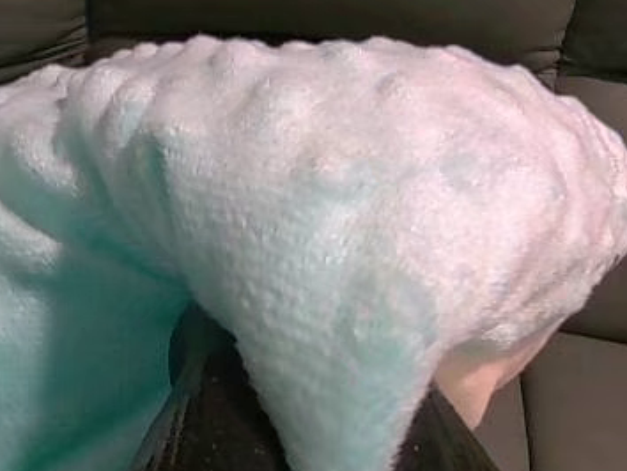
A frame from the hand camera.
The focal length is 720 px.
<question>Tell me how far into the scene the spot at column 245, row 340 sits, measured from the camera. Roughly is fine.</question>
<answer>approx. 0.07 meters</answer>
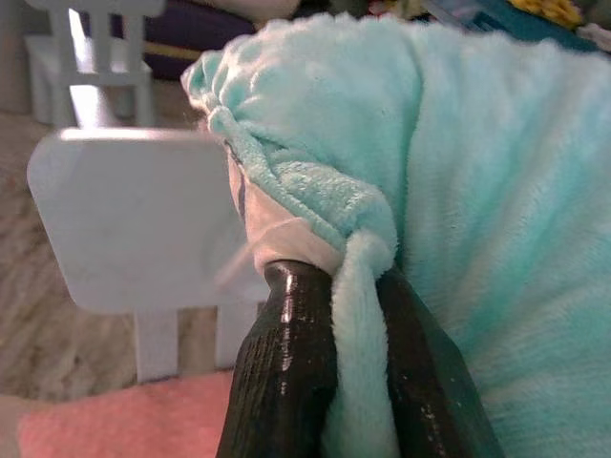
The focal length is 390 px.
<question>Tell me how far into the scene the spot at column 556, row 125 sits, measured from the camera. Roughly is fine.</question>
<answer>approx. 0.11 meters</answer>
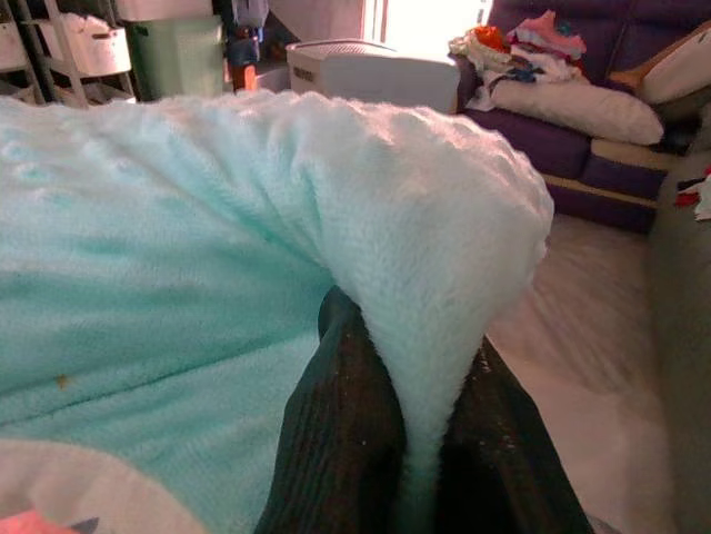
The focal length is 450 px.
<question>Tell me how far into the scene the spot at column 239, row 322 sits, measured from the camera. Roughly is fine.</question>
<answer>approx. 0.11 meters</answer>
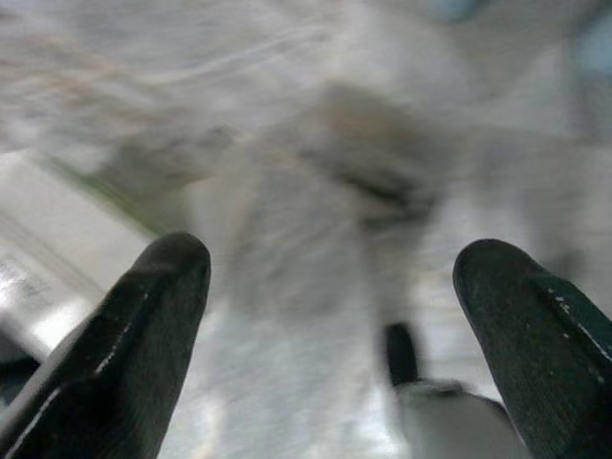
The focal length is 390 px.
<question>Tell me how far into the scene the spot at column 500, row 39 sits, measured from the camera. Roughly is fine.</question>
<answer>approx. 0.78 meters</answer>
